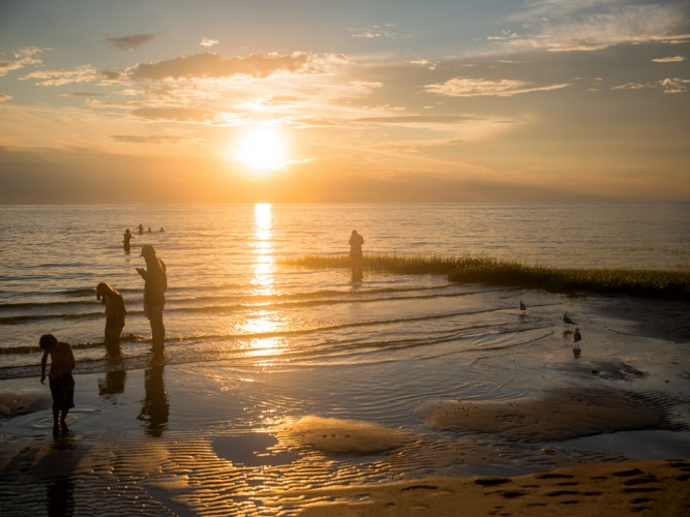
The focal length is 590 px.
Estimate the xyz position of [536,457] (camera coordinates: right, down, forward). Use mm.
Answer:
(2741, 2854, 8414)

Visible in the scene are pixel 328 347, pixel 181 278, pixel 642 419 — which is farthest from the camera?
pixel 181 278

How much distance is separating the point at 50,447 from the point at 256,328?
11.2 m

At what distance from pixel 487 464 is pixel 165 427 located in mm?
5383

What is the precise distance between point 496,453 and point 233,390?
235 inches

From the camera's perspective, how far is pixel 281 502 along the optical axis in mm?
7123

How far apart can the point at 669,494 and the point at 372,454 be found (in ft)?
12.7

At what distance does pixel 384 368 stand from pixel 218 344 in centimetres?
574

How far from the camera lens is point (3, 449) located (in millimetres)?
9060

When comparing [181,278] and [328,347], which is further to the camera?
[181,278]

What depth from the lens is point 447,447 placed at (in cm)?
893

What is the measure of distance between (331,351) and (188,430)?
694 centimetres

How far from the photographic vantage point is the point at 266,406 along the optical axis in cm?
1121

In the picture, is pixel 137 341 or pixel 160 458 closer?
pixel 160 458

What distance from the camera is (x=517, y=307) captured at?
75.4 feet

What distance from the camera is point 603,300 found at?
23.8 meters

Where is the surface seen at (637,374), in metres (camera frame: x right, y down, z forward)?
(6.52, 2.59, 13.07)

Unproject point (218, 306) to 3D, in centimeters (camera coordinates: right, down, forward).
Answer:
(-537, 205, 2505)

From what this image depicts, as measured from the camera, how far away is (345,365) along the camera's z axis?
14648mm

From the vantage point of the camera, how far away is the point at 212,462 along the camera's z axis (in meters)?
8.41

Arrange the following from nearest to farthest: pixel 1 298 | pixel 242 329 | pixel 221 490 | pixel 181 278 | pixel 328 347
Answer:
pixel 221 490, pixel 328 347, pixel 242 329, pixel 1 298, pixel 181 278

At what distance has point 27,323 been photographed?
21.6m

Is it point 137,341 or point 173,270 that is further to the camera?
point 173,270
